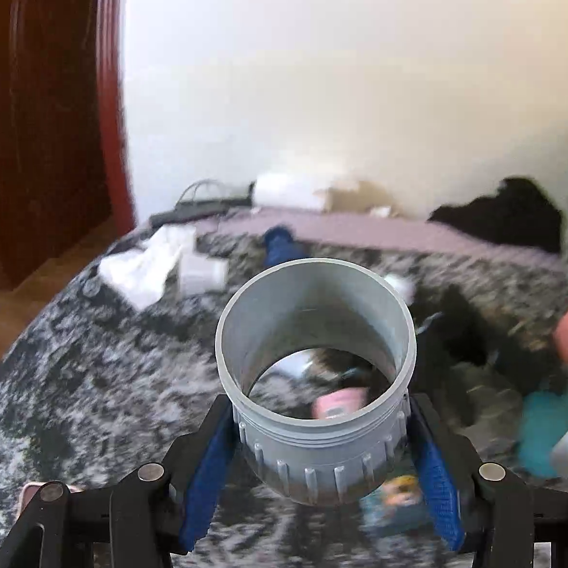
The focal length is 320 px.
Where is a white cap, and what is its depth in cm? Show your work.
Pixel: (203, 272)
Edge pixels: (202, 254), (202, 293)
Span in the image = 293 − 254 = 39 px
Actual span ≈ 5.5 cm
Depth = focal length × actual span ÷ span in the image = 320 × 5.5 ÷ 39 = 45.1 cm
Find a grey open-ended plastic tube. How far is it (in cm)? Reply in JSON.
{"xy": [316, 366], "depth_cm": 34.0}
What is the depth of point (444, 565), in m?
0.180
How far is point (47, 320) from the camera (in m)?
0.365
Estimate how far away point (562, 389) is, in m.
0.266
